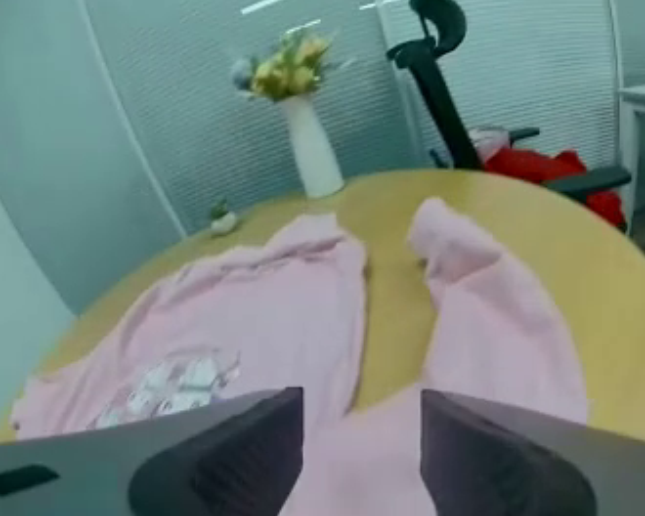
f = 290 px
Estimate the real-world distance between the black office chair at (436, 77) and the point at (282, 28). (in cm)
About 67.9 cm
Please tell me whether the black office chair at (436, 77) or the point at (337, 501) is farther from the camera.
The black office chair at (436, 77)
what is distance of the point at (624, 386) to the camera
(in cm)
About 12.3 cm
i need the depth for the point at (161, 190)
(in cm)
About 119.1 cm
